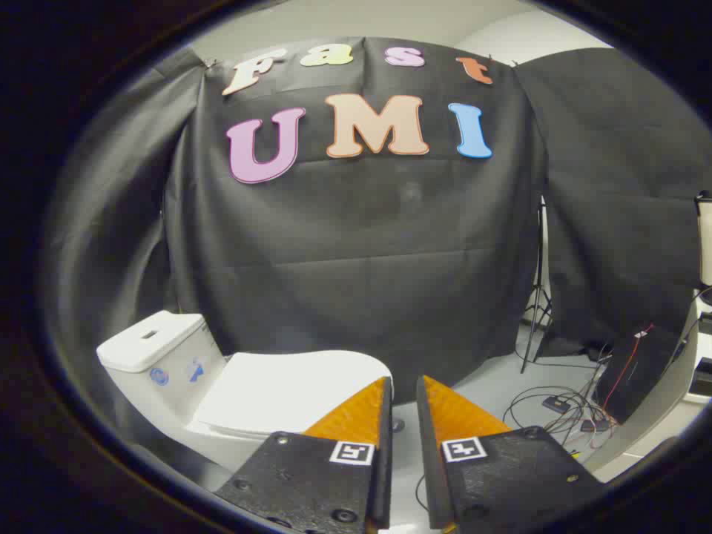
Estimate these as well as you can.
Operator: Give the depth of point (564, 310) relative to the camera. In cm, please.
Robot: 73.8 centimeters.
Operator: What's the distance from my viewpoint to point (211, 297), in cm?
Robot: 69.3 centimeters.
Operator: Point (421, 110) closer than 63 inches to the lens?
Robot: Yes.
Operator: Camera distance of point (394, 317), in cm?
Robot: 73.5 centimeters.
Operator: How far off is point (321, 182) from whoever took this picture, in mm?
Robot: 698 millimeters.
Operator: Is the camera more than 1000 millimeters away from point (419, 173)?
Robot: No.
